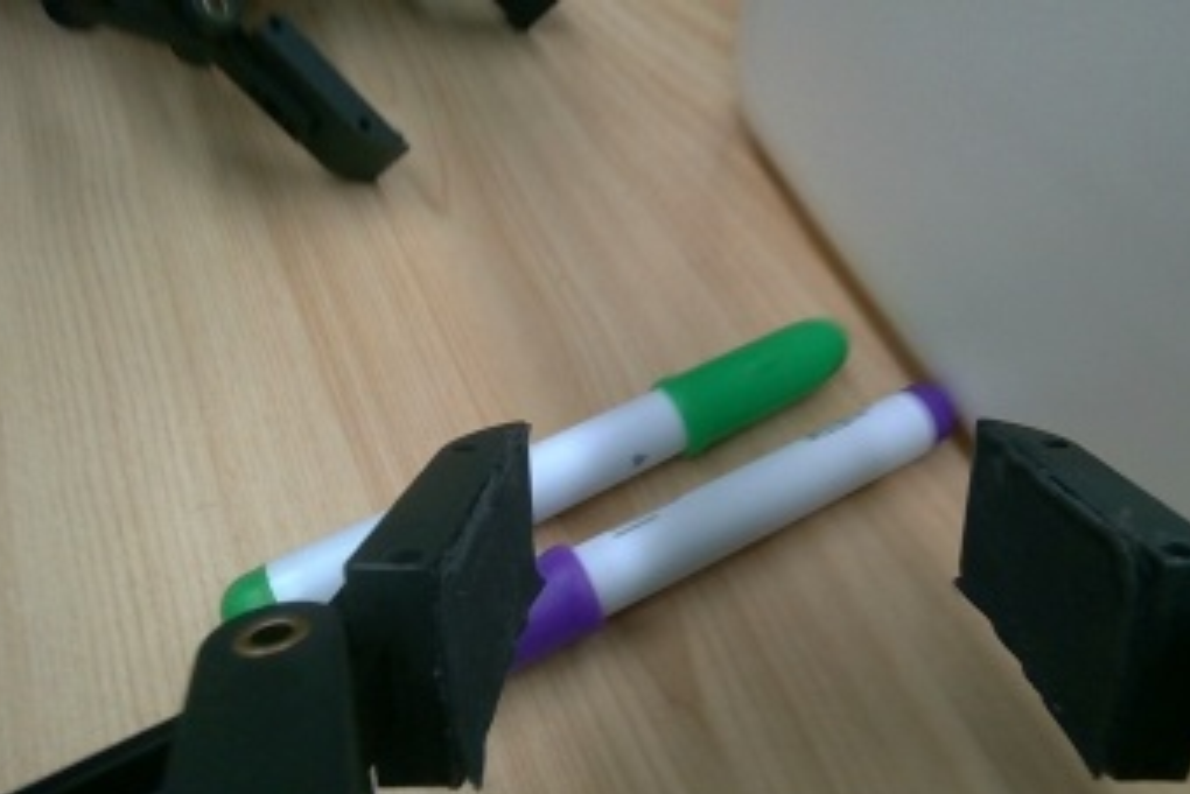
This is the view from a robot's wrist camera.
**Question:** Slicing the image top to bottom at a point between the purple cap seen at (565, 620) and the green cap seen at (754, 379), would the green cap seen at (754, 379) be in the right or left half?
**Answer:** Right

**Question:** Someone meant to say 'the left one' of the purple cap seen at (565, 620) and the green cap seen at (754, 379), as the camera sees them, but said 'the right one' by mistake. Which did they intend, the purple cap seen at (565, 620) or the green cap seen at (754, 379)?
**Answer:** The purple cap

